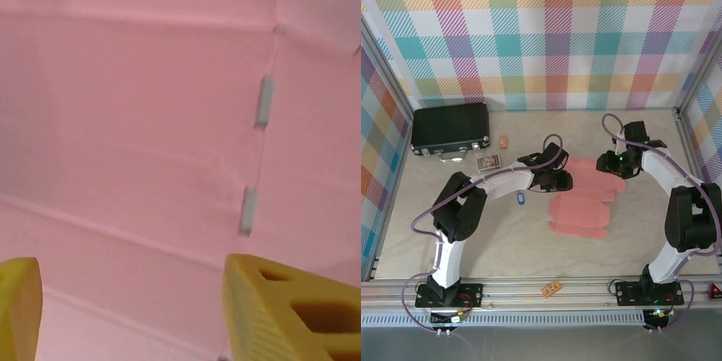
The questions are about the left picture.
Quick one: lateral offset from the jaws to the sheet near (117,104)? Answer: Approximately 0.5 centimeters to the left.
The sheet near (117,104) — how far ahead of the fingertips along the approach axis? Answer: Approximately 11.4 centimeters.
